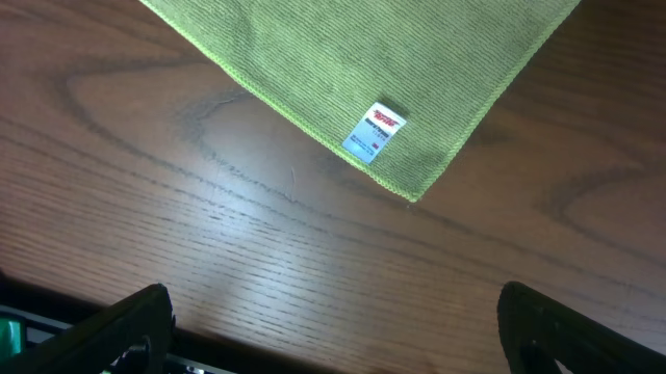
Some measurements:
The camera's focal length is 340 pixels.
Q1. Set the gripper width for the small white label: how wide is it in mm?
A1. 21

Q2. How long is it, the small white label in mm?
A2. 34

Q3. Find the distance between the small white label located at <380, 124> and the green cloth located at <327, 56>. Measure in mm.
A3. 51

